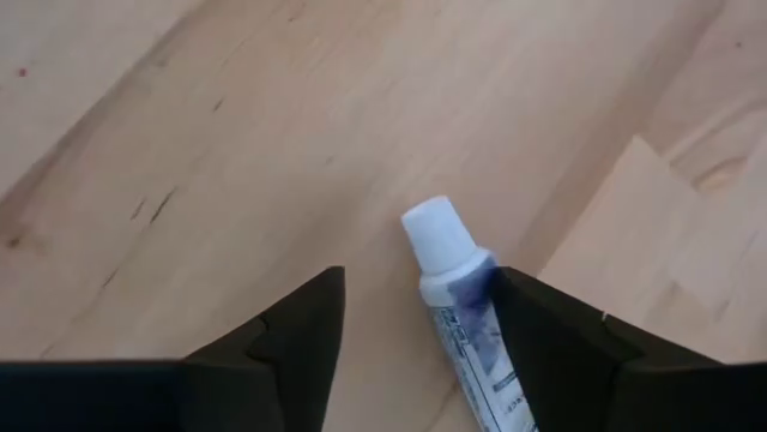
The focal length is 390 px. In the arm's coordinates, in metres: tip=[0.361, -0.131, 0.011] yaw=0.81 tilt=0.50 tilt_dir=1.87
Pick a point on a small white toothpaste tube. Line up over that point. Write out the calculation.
Small white toothpaste tube: at (461, 305)
Where the gripper would land: (422, 287)
Offset right in the picture ~ 0.010 m
Offset up in the picture ~ -0.006 m
Picture right, in the arm's axes = (cos(yaw), sin(yaw)) = (cos(0.81), sin(0.81)) = (0.689, 0.724)
Picture up, in the arm's axes = (-sin(yaw), cos(yaw)) = (-0.724, 0.689)
Move = offset right * picture right + offset up * picture up = 0.010 * (0.689, 0.724) + (-0.006) * (-0.724, 0.689) = (0.011, 0.003) m
Goal = tip + move = (0.361, -0.131) + (0.011, 0.003) = (0.372, -0.128) m
Distance to move = sqrt(0.011**2 + 0.003**2) = 0.011 m
Lined up before the move (within 0.02 m)? 0.011 < 0.02, so yes
